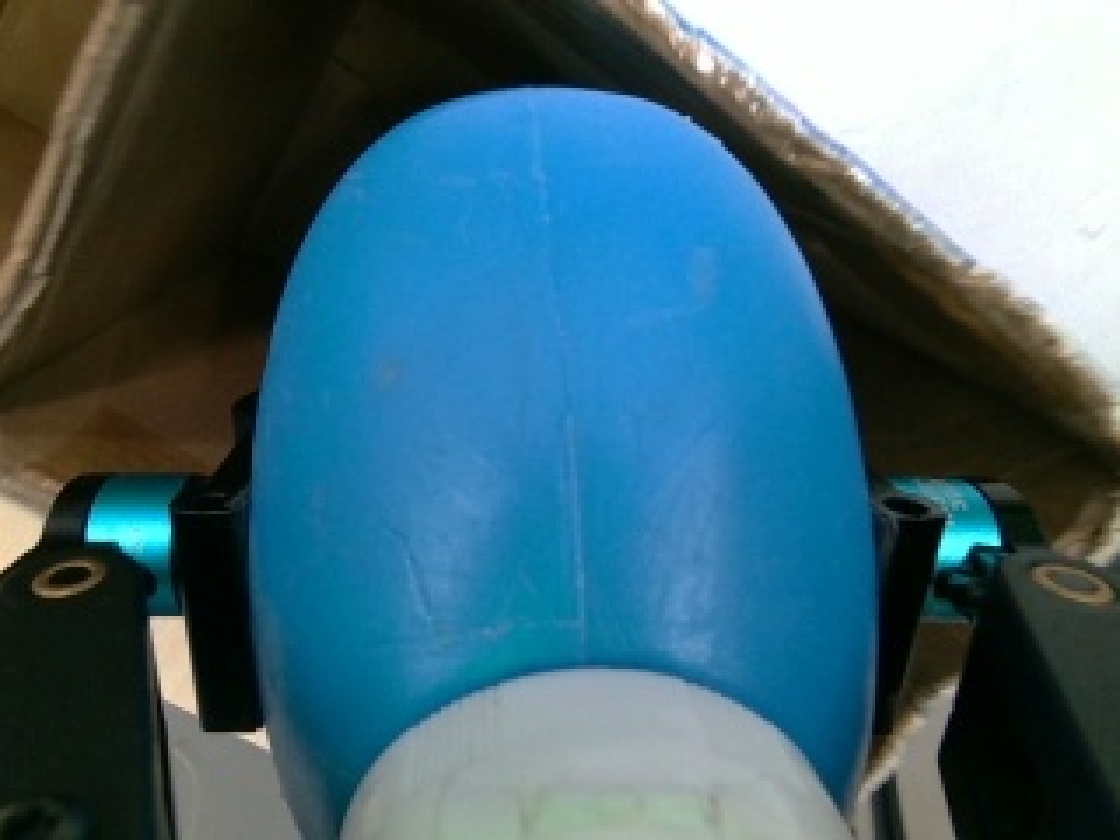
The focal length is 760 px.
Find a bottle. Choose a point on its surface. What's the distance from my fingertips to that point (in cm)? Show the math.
Where the fingertips would meet: pixel (520, 470), depth: about 11.4 cm
Bottle: pixel (554, 435), depth: about 6.8 cm
Ahead = object depth - fingertip depth = 6.8 - 11.4 = -4.6 cm
Right of the fingertips: about -0.1 cm
Down from the fingertips: about -0.6 cm
Distance = sqrt(ahead^2 + right^2 + down^2) = sqrt((-4.6)^2 + (-0.1)^2 + (-0.6)^2) = 4.6 cm
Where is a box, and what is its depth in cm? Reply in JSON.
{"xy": [29, 225], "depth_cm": 9.3}
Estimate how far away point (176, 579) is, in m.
0.082
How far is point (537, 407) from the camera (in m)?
0.068
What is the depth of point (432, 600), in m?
0.064
